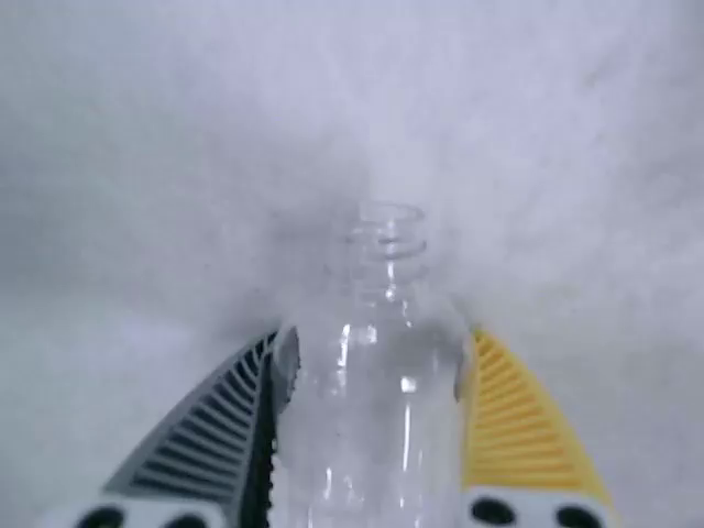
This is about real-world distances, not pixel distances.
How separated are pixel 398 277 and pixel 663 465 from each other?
0.099 meters

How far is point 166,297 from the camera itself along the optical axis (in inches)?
4.97

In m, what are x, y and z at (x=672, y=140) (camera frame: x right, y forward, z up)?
(0.073, 0.113, 0.028)

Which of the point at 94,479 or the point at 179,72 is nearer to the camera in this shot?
the point at 179,72

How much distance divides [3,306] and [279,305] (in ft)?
0.229

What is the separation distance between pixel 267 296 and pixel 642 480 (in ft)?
0.410

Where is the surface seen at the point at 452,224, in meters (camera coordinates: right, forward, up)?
(0.024, 0.120, 0.010)

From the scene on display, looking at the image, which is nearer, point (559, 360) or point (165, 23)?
point (165, 23)

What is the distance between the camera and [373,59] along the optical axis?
10.7 centimetres

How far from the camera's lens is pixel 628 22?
104 millimetres

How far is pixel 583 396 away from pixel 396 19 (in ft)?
0.357

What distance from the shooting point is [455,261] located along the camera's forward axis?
0.124 m

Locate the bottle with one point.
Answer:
(381, 386)

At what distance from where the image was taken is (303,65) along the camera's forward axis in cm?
10.7

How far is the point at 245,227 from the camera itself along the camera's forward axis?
12.0 cm

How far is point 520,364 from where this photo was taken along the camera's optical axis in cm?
13.1

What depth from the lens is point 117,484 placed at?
0.093 metres
